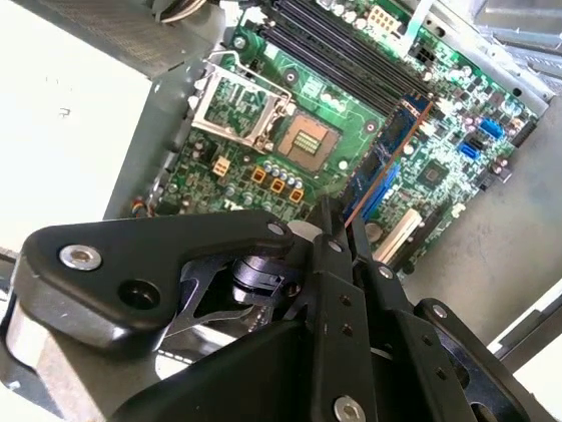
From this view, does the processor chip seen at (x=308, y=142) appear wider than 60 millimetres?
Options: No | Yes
No
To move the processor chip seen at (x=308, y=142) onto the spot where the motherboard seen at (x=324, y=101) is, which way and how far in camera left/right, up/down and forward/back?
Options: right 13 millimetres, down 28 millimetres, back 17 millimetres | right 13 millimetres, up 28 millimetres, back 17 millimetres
right 13 millimetres, up 28 millimetres, back 17 millimetres
